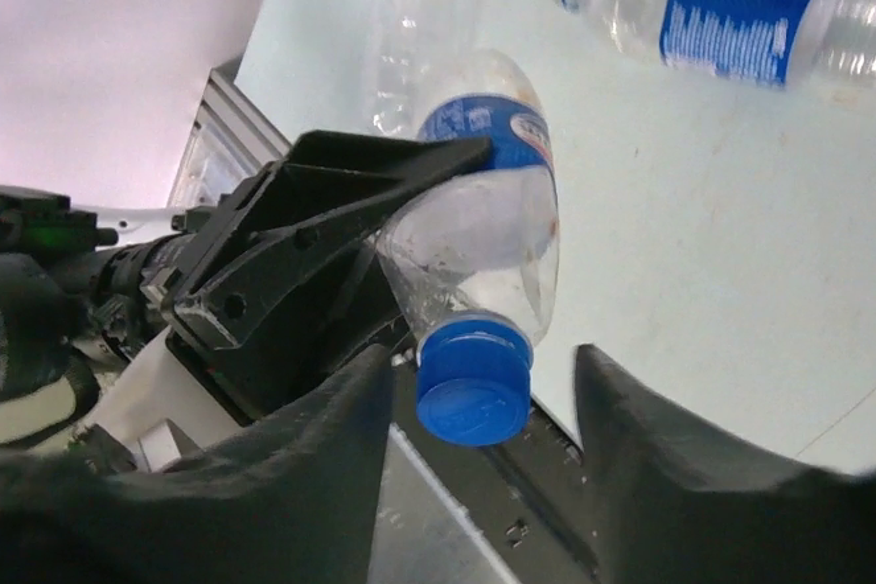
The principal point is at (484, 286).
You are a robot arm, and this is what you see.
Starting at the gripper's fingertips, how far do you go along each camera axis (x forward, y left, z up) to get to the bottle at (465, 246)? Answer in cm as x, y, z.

[1.8, 0.5, 3.0]

